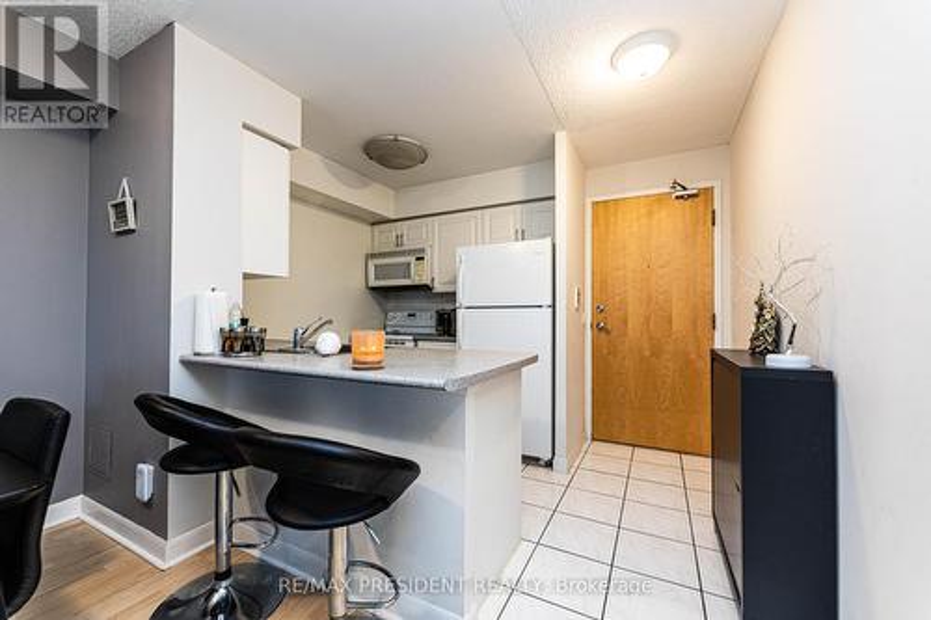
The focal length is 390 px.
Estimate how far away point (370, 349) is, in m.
1.367
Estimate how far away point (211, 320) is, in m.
1.773
